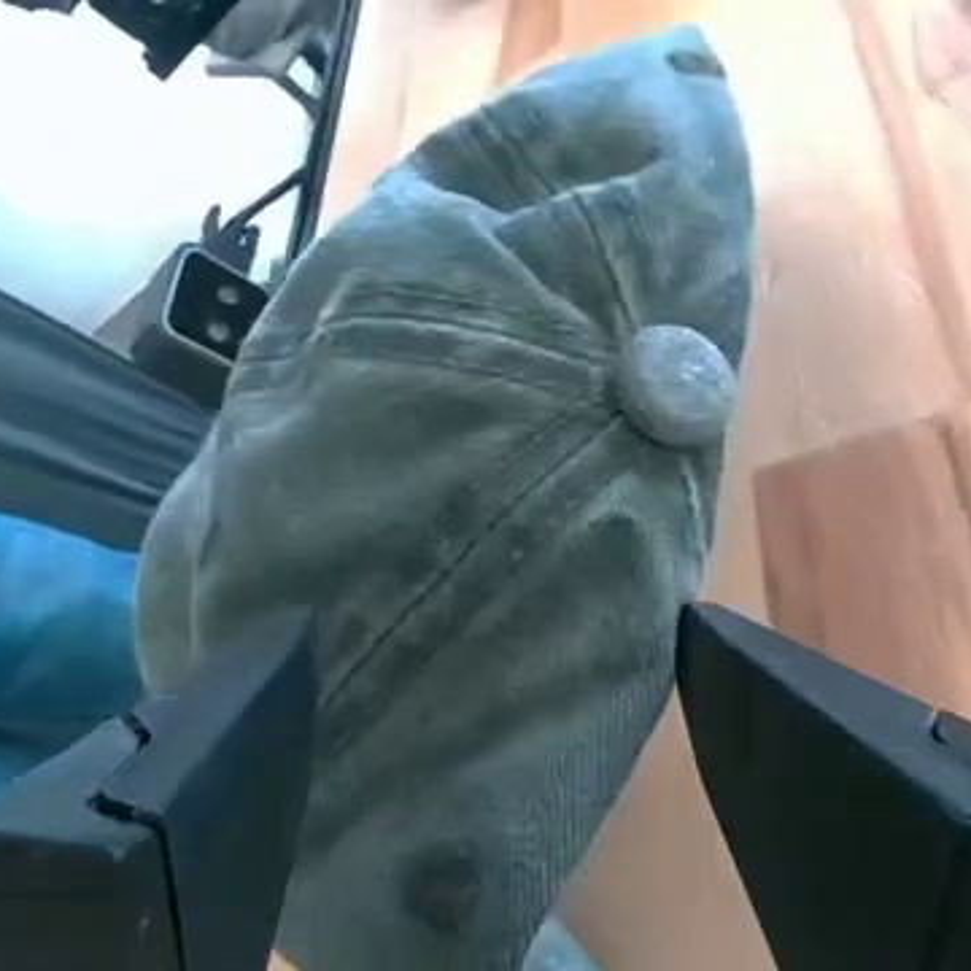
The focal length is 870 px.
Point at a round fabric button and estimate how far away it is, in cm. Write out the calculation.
Position in the image: (675, 373)
Edges: (619, 385), (734, 385)
Size in the image = 734 − 619 = 115 px
True size ≈ 1.6 cm
Distance = focal length × true size ÷ size in the image = 870 × 1.6 ÷ 115 = 12.1 cm
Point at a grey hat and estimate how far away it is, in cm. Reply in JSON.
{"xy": [449, 484], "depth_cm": 11.3}
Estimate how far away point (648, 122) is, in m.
0.14
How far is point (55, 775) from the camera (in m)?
0.06
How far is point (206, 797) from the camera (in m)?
0.06
